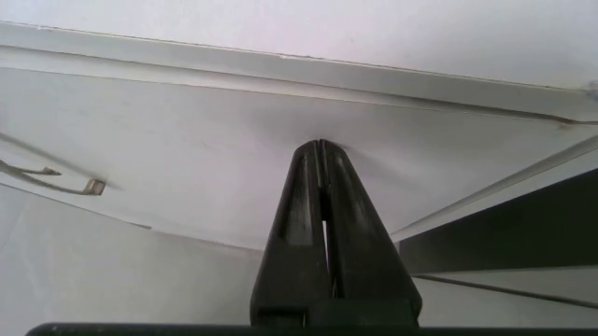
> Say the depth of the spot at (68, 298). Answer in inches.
About 29.7 in
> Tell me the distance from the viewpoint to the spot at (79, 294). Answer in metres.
About 0.748 m
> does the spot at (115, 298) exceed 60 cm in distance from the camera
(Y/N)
Y
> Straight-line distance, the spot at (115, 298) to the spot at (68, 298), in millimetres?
About 130 mm
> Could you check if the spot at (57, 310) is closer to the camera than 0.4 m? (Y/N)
N
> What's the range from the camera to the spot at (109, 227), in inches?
About 31.3 in
